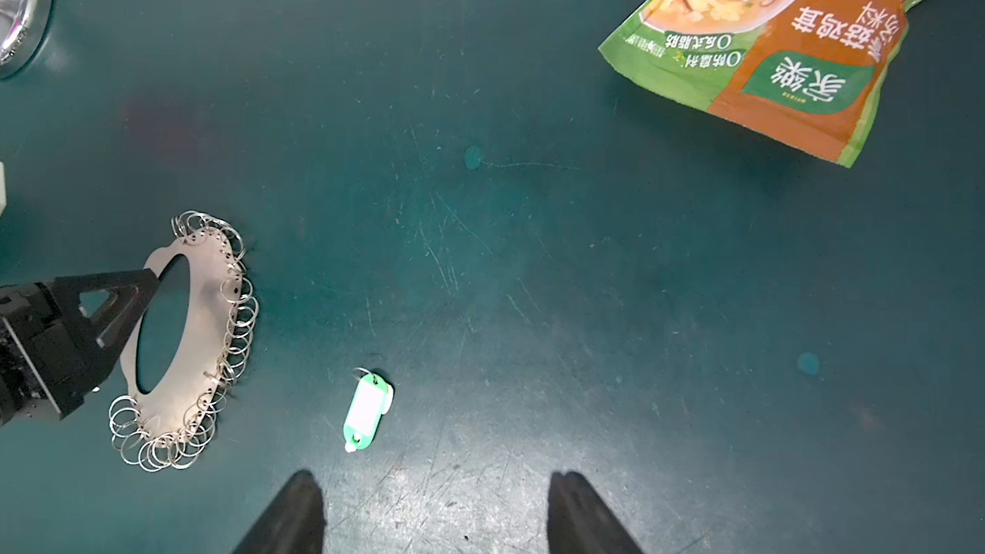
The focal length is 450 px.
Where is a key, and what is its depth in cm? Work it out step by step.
Location: (365, 410)
Endpoints: (361, 450), (375, 372)
Size in the image = √((375 − 361)² + (450 − 372)²) = 79 px
Actual size ≈ 5.1 cm
Depth = focal length × actual size ÷ size in the image = 450 × 5.1 ÷ 79 = 29.1 cm
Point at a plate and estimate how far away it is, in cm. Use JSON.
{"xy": [207, 323], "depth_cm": 36.9}
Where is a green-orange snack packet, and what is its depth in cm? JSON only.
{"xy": [801, 8], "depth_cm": 23.3}
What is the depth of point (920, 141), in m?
0.228
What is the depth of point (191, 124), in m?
0.403
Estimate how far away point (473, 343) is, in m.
0.294
